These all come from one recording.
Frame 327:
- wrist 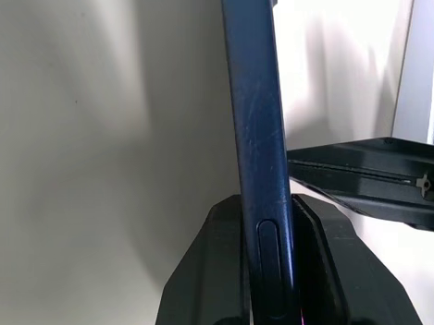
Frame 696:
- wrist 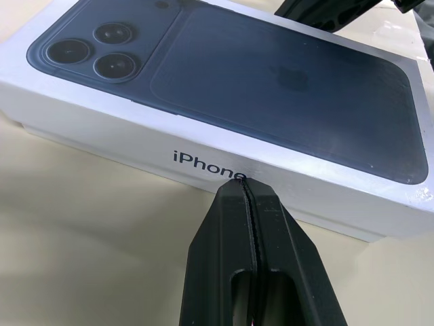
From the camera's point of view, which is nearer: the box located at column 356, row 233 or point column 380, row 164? point column 380, row 164
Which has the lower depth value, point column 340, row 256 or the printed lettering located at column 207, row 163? printed lettering located at column 207, row 163
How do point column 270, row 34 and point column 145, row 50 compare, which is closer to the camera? point column 145, row 50
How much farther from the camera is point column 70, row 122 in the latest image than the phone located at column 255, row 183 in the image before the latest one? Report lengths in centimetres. 2.6
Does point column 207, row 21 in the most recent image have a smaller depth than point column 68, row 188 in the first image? Nope
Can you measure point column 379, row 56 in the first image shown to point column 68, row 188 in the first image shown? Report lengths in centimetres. 19.7
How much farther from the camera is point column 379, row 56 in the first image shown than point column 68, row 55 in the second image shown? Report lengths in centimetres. 12.1
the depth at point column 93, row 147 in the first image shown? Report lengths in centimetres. 9.3
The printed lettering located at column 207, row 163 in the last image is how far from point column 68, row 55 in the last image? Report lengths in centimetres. 6.4
